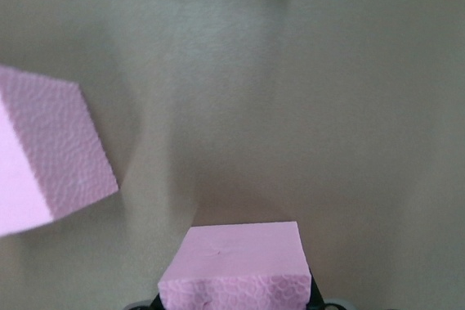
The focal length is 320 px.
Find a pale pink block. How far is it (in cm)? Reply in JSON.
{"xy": [234, 285], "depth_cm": 11.7}
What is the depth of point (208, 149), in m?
0.171
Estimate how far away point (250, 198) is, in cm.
17.6
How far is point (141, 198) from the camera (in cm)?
17.3
